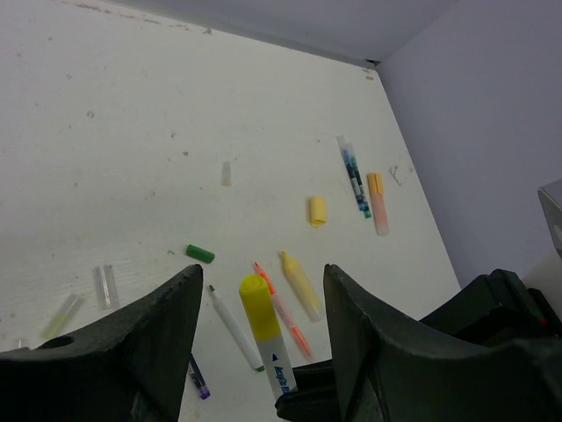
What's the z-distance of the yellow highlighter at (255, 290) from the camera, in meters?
The camera is separated from the yellow highlighter at (255, 290) by 0.144 m.

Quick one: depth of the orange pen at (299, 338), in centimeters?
The estimated depth of the orange pen at (299, 338) from the camera is 42.8 cm.

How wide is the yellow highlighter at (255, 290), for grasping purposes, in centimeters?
In reality, the yellow highlighter at (255, 290) is 1.2 cm wide.

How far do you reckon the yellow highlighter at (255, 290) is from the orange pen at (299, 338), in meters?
The distance from the yellow highlighter at (255, 290) to the orange pen at (299, 338) is 0.312 m.

